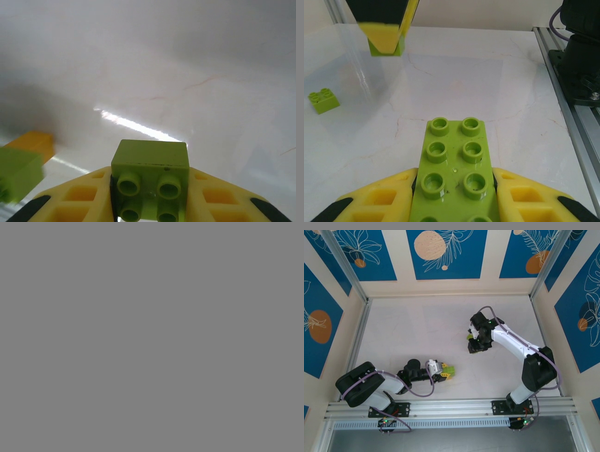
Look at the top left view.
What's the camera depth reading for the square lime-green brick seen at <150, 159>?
7.4 cm
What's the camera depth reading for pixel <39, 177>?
19.8 cm
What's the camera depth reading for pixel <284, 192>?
18.9 cm
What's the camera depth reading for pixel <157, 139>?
19.9 cm
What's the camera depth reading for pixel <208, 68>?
16.4 cm
